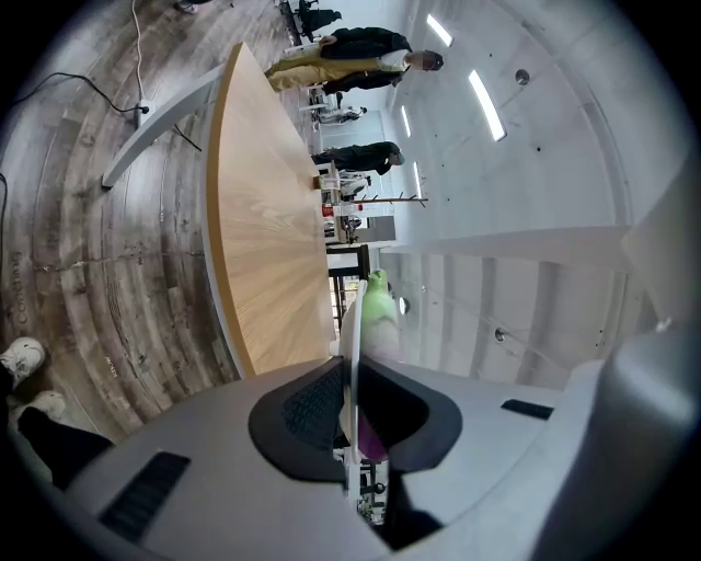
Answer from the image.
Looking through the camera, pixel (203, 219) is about 7 in away.
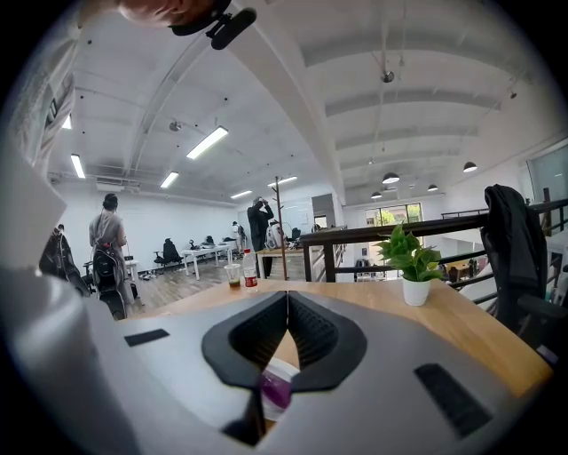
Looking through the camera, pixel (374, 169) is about 189 in away.
